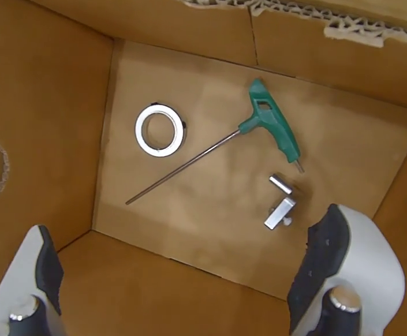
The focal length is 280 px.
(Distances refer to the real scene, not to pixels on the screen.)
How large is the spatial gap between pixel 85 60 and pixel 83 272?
0.646 ft

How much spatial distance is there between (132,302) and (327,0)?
0.248 metres

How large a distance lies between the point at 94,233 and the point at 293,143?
0.249 metres

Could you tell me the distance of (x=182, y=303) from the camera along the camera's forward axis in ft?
0.822

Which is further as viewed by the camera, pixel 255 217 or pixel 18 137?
pixel 255 217

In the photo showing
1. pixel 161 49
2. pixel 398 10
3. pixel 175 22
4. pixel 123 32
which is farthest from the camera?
pixel 161 49

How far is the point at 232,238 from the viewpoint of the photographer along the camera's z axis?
29.4 cm

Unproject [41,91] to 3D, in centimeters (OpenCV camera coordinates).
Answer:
(-12.1, -5.7, 20.6)

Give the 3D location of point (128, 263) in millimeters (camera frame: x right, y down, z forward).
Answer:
(-85, 105, 287)

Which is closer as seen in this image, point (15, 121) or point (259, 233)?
point (15, 121)

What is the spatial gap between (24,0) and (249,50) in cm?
14.6

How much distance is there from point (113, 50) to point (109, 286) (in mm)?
232

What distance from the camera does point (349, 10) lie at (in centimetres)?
10.6

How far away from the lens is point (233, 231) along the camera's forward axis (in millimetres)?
293

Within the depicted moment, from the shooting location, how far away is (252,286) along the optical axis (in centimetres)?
30.0

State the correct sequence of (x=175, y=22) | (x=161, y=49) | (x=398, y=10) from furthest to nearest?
(x=161, y=49) > (x=175, y=22) > (x=398, y=10)

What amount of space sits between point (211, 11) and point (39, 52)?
0.136m

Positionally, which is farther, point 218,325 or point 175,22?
point 218,325

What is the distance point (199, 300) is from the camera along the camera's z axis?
26.1cm

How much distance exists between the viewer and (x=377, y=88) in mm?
202

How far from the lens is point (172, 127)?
0.288m

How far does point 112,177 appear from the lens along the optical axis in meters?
0.312

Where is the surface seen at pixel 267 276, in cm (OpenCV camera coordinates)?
(6.9, 12.0, 29.3)
